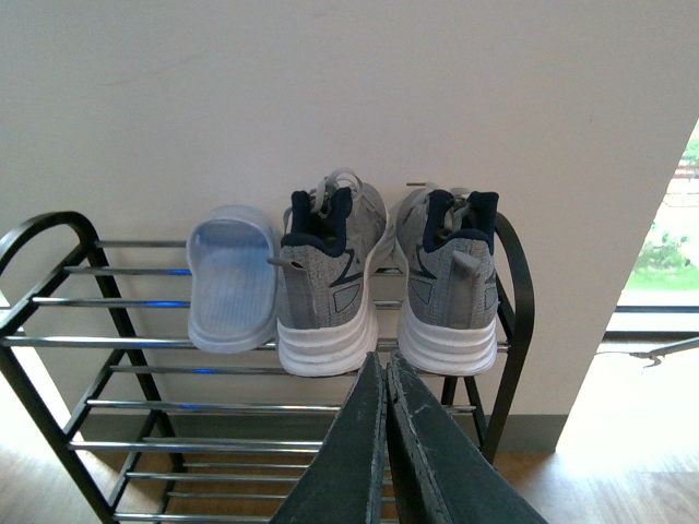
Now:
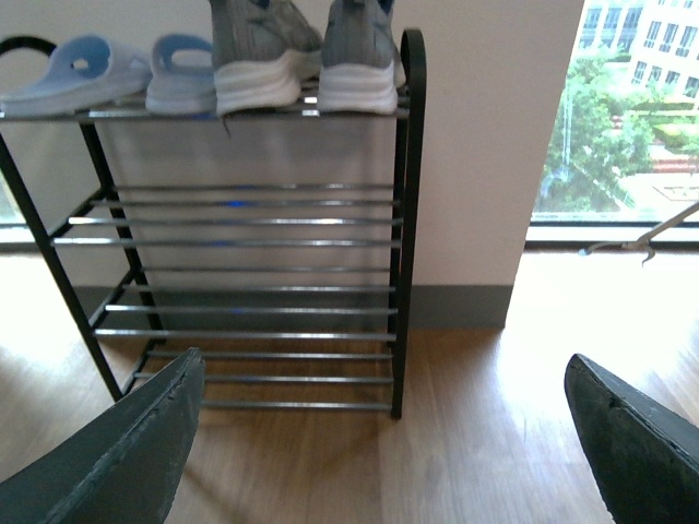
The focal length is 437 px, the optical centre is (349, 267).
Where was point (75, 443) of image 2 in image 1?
on the gripper
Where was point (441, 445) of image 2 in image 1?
hidden
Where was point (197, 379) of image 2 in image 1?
on the gripper
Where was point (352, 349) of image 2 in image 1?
hidden
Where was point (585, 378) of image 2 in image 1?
on the gripper
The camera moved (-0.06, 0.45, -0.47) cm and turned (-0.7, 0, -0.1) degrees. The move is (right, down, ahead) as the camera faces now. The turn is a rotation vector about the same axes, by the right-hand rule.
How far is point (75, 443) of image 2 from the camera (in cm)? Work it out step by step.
Same point in image 1: it moves with the camera, so can't triangulate
Depth by eye ≈ 6.8 cm
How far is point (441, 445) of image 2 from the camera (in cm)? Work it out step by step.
Same point in image 1: hidden, so can't triangulate
Depth by eye ≈ 68.2 cm
